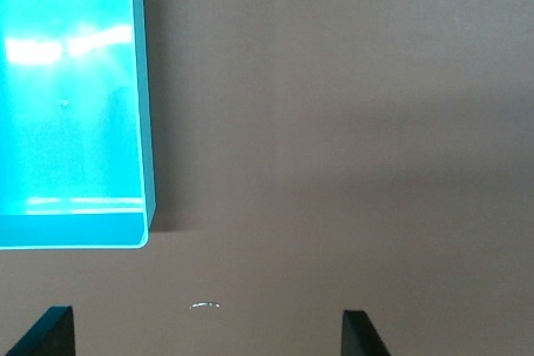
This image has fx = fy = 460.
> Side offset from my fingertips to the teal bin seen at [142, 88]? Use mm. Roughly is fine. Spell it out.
Left by one hundred one millimetres.
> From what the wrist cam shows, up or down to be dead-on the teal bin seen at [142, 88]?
Up.
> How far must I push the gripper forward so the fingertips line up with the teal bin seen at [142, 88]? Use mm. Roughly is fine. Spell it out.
Three hundred eighty millimetres.
